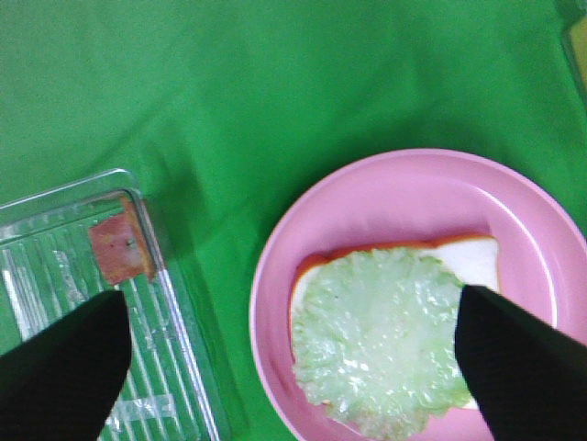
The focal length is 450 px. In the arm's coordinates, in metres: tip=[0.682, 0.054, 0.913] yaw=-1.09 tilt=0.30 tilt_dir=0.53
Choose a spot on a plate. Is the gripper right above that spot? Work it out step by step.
Plate: pixel (415, 193)
Spot straight below the gripper: (289, 235)
Gap right in the picture ≈ 0.079 m
Gap up in the picture ≈ 0.028 m
Picture right, in the arm's axes = (cos(yaw), sin(yaw)) = (cos(-1.09), sin(-1.09)) = (0.462, -0.887)
Picture up, in the arm's axes = (-sin(yaw), cos(yaw)) = (0.887, 0.462)
Move = gap right × picture right + gap up × picture up = 0.079 × (0.462, -0.887) + 0.028 × (0.887, 0.462) = (0.061, -0.057) m
Target = tip + move = (0.682, 0.054) + (0.061, -0.057) = (0.743, -0.003) m
Distance to move = √(0.061² + (-0.057)²) = 0.083 m
Lined up (within 0.02 m)? 0.083 ≥ 0.02, so no
